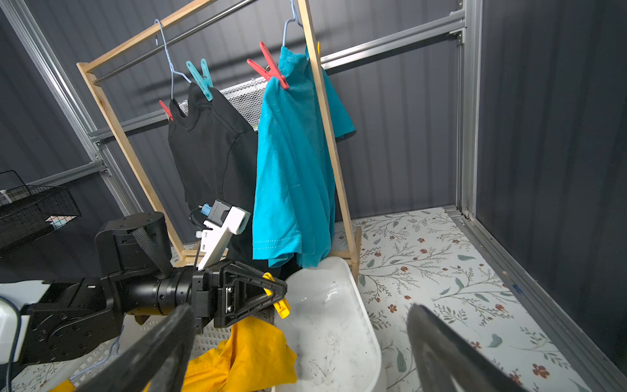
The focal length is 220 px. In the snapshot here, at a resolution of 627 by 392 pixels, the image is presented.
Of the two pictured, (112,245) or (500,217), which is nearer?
(112,245)

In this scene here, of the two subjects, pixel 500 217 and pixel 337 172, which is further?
pixel 500 217

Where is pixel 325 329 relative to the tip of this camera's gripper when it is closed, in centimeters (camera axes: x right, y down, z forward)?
(4.1, 19.6, 32.6)

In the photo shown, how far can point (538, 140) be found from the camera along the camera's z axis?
0.386 m

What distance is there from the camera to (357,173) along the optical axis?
28.09 inches

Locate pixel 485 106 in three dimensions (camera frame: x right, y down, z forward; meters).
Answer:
(0.430, -0.191, 0.518)

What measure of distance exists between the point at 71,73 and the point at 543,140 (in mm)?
1264

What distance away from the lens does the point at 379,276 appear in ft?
1.692

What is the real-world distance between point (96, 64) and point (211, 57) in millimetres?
272

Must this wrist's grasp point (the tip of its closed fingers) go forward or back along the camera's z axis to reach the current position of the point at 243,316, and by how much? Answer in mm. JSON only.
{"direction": "forward", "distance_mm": 186}

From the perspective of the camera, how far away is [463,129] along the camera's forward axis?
1.954 ft

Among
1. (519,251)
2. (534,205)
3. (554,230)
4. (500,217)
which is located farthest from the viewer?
(500,217)

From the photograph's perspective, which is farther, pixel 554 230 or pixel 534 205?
pixel 534 205

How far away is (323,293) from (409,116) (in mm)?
502

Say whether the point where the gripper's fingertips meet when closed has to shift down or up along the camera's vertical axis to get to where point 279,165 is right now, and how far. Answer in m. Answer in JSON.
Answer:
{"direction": "up", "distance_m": 0.078}

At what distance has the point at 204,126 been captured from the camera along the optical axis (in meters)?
0.408

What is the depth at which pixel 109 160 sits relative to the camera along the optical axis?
0.827 m

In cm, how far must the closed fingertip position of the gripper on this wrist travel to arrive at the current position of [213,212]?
25.0

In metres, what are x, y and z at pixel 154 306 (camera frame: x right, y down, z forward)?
(-0.187, 0.133, 0.274)

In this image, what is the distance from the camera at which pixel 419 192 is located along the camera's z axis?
706 millimetres

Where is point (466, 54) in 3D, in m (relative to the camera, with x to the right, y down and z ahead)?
(0.389, -0.308, 0.523)

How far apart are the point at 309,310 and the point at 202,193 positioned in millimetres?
392

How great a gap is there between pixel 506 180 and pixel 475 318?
29.7cm

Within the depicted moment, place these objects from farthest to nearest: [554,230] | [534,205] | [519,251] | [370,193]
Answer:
[370,193], [519,251], [534,205], [554,230]

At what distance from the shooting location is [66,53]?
0.700 meters

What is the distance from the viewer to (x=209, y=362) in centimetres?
35.5

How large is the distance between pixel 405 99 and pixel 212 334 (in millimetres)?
691
